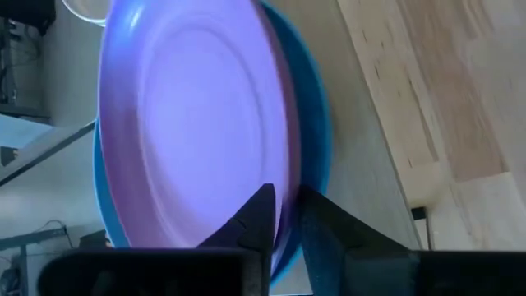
Query: fingertips to the purple plate at (200, 136), forward component along the approach axis only? Give it in m. No need to be exact. Format: JSON
Result: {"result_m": 0.06}
Query: State the gripper-frame displacement from the fingertips to the blue plate at (311, 99). Give it in m. No need to be exact. Format: JSON Count right and up and forward as positive.
Result: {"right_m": 0.01, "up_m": 0.04, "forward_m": 0.01}
Query: How far is the purple plate at (200, 136) displaced sideways from the gripper fingers? Give it in m. No need to be exact. Format: JSON Use signs: + is right.
Result: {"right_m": -0.05}
